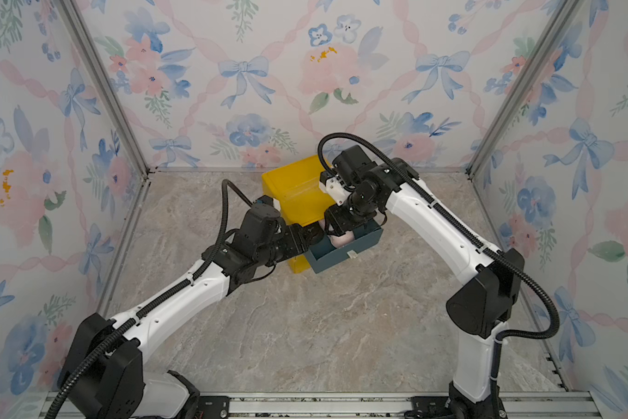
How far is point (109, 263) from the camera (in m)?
1.055
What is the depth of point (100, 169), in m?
1.004
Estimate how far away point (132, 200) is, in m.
1.215
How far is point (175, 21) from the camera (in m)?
0.882
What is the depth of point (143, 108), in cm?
107.6
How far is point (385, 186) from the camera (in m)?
0.582
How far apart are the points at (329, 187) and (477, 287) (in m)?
0.385
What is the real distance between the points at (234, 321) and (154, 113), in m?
0.688
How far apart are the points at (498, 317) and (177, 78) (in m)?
0.969
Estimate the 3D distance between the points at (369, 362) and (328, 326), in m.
0.128
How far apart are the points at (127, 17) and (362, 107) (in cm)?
69.2
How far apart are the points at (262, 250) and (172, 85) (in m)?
0.634
